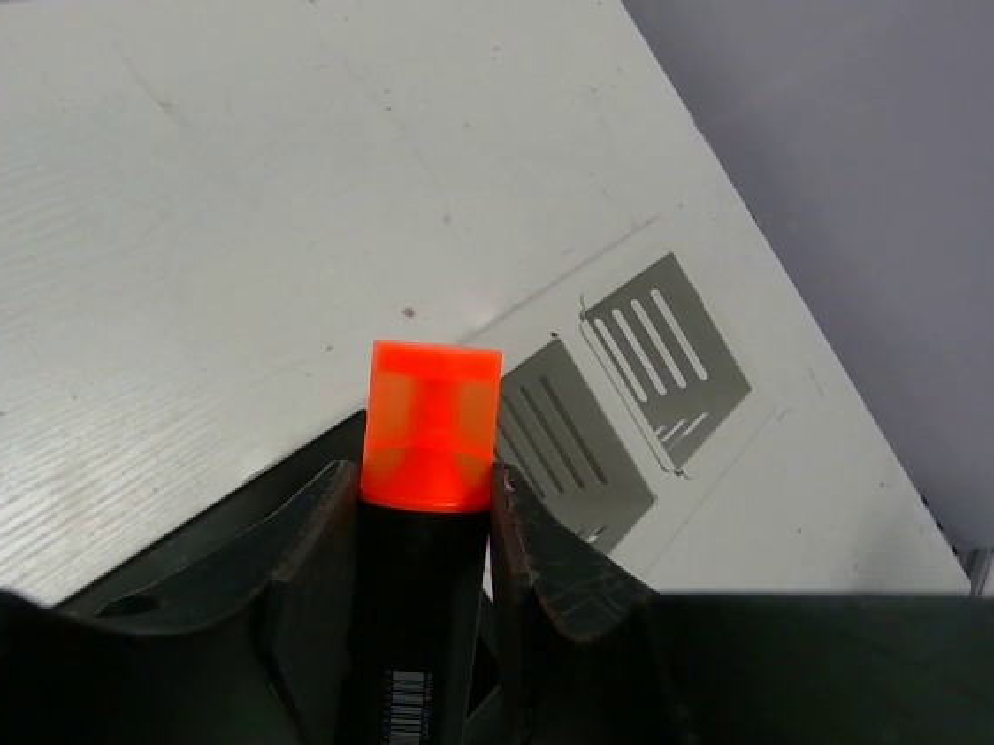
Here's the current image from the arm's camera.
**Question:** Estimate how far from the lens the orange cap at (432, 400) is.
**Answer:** 5.3 inches

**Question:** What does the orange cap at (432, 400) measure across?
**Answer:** 1.0 inches

